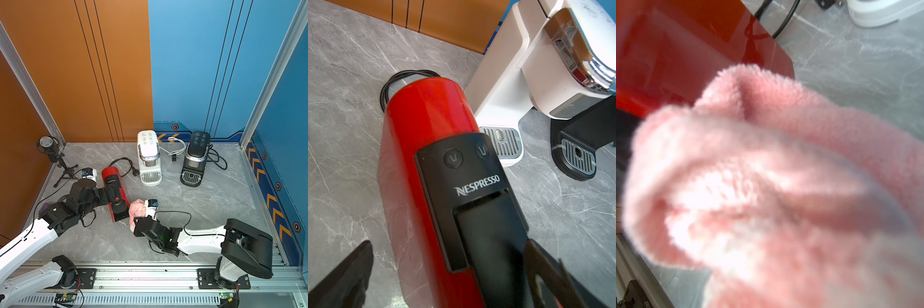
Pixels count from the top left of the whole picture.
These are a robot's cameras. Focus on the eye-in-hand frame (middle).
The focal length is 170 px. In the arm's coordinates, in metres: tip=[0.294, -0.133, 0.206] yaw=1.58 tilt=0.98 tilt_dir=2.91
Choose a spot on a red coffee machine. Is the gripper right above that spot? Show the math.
Red coffee machine: pixel (421, 119)
Spot straight below the gripper: (447, 248)
Gap right in the image ≈ -0.020 m
Gap up in the image ≈ 0.080 m
Image right, in the arm's axes = (cos(yaw), sin(yaw)) = (cos(1.58), sin(1.58)) = (-0.009, 1.000)
Image up, in the arm's axes = (-sin(yaw), cos(yaw)) = (-1.000, -0.009)
Move = gap right × image right + gap up × image up = -0.020 × (-0.009, 1.000) + 0.080 × (-1.000, -0.009) = (-0.080, -0.021) m
Goal = tip + move = (0.294, -0.133) + (-0.080, -0.021) = (0.214, -0.154) m
Length of the move = √((-0.080)² + (-0.021)²) = 0.083 m
Lined up (within 0.02 m)? 0.083 ≥ 0.02, so no
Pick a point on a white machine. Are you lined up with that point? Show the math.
White machine: pixel (514, 80)
Spot straight below the gripper: (447, 248)
Gap right in the image ≈ 0.133 m
Gap up in the image ≈ 0.225 m
Image right, in the arm's axes = (cos(yaw), sin(yaw)) = (cos(1.58), sin(1.58)) = (-0.009, 1.000)
Image up, in the arm's axes = (-sin(yaw), cos(yaw)) = (-1.000, -0.009)
Move = gap right × image right + gap up × image up = 0.133 × (-0.009, 1.000) + 0.225 × (-1.000, -0.009) = (-0.226, 0.131) m
Goal = tip + move = (0.294, -0.133) + (-0.226, 0.131) = (0.068, -0.002) m
Length of the move = √((-0.226)² + 0.131²) = 0.261 m
Lined up (within 0.02 m)? 0.261 ≥ 0.02, so no
